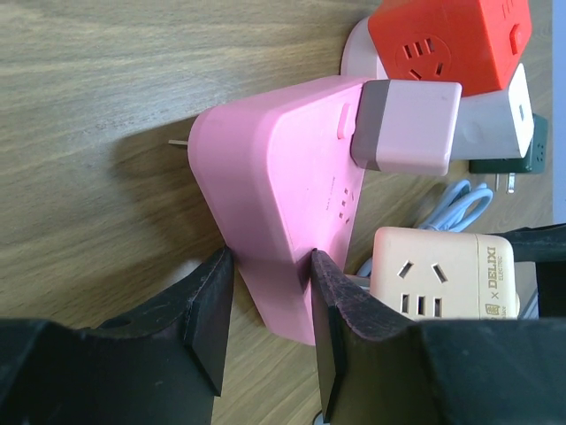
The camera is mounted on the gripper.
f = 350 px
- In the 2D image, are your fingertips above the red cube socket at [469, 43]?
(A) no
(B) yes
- (A) no
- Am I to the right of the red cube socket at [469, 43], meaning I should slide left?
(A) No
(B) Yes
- (A) No
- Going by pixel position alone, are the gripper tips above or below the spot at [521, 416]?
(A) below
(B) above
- (B) above
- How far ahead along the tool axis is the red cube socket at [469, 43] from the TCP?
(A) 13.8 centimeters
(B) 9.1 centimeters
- (B) 9.1 centimeters
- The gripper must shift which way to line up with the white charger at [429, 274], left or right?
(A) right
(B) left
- (A) right
